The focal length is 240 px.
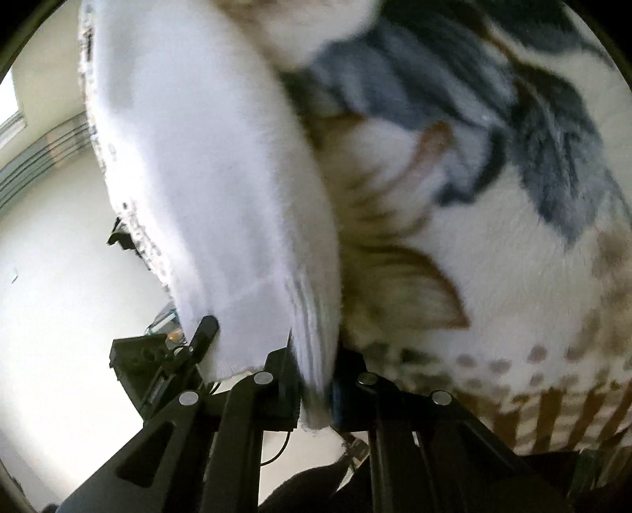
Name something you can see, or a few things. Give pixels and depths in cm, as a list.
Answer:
- blanket [494, 221]: 6.0 cm

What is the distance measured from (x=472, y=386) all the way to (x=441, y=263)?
0.075 metres

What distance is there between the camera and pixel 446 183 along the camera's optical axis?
0.212 feet

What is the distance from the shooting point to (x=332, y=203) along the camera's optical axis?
0.097 meters

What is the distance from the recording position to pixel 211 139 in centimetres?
11.6

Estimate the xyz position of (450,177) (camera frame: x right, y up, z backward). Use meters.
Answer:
(0.042, 0.028, -0.063)

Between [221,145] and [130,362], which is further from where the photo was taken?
[130,362]

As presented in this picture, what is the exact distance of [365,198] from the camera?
0.085 meters

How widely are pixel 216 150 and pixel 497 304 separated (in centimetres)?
15.5

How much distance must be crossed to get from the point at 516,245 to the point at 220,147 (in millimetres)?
143

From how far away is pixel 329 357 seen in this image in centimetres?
9.2

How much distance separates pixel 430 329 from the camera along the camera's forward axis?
99mm

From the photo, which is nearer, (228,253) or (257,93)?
(257,93)

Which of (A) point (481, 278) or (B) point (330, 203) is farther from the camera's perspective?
(B) point (330, 203)

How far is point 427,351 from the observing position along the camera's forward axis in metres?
0.106

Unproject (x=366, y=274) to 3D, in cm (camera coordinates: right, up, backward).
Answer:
(2.4, -0.3, -10.8)

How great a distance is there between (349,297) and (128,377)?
0.230m

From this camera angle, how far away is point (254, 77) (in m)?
0.078
